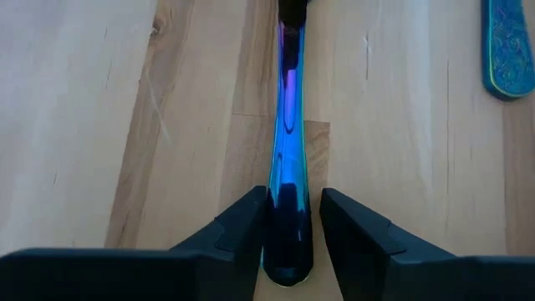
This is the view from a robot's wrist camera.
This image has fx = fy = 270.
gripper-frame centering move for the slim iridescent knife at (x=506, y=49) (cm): right: 9; up: 6
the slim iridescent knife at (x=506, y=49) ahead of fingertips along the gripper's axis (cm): 3
